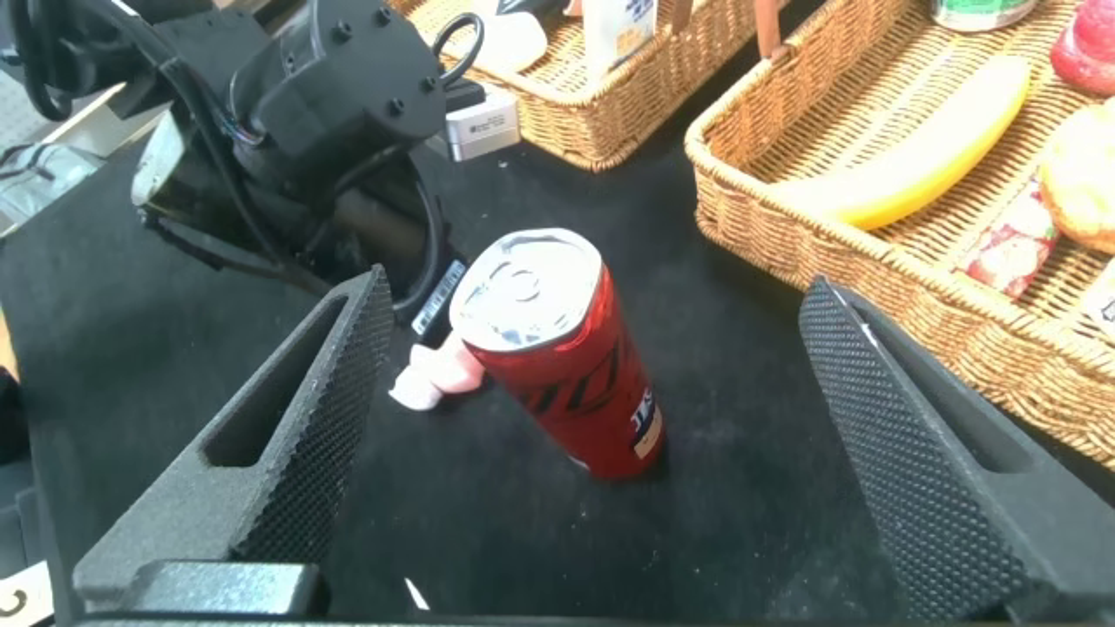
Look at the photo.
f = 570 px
**Question:** If this photo were printed and then turned round through a half circle, which side would the banana be on, right or left?
**Answer:** Left

**Question:** Which side of the frame, right or left, holds the banana?
**Answer:** Right

